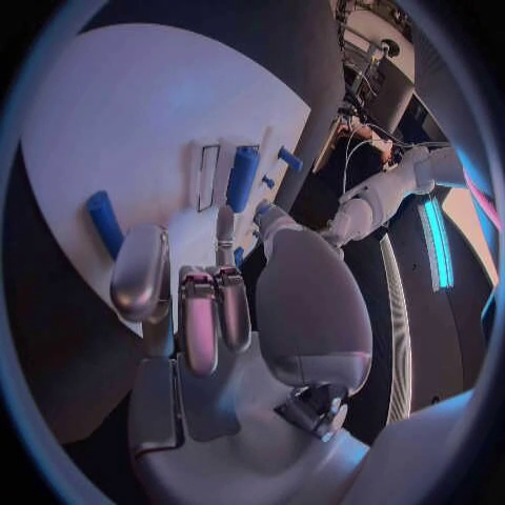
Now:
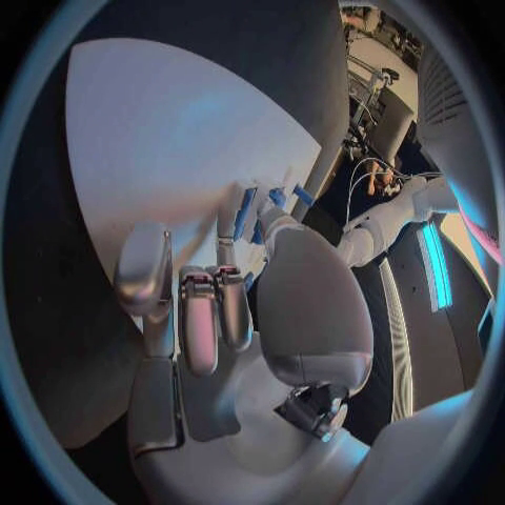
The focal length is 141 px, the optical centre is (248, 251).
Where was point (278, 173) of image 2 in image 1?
[255, 133]
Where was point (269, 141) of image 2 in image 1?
[237, 96]
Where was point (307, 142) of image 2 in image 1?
[291, 101]
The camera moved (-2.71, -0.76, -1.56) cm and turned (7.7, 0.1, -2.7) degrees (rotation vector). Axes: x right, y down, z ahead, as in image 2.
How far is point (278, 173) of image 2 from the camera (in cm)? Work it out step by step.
In image 1: (255, 133)
Lens distortion: too large to triangulate
Estimated depth ≈ 17.9 cm
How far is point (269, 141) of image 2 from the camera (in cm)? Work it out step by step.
In image 1: (237, 96)
Lens distortion: too large to triangulate
Estimated depth ≈ 12.6 cm
